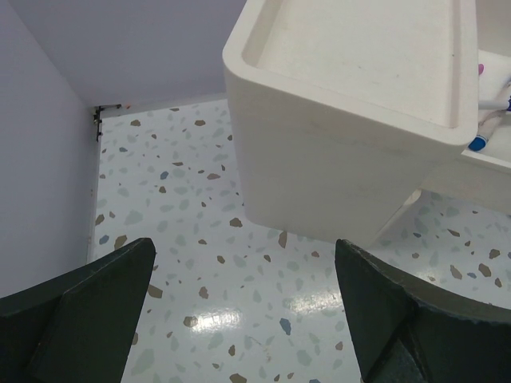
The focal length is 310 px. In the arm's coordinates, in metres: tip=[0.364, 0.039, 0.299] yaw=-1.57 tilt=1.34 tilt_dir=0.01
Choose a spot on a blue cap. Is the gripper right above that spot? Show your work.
Blue cap: pixel (480, 145)
Where the gripper would land: (263, 318)
Offset right in the picture ≈ 0.228 m
Offset up in the picture ≈ 0.143 m
Picture right, in the arm's axes = (cos(yaw), sin(yaw)) = (cos(-1.57), sin(-1.57)) = (0.001, -1.000)
Picture up, in the arm's axes = (-sin(yaw), cos(yaw)) = (1.000, 0.001)
Move = offset right · picture right + offset up · picture up = 0.228 · (0.001, -1.000) + 0.143 · (1.000, 0.001) = (0.143, -0.228) m
New position = tip + move = (0.364, 0.039) + (0.143, -0.228) = (0.507, -0.189) m
Length of the move = √(0.143² + (-0.228)²) = 0.269 m
Lined up (within 0.02 m)? 0.269 ≥ 0.02, so no
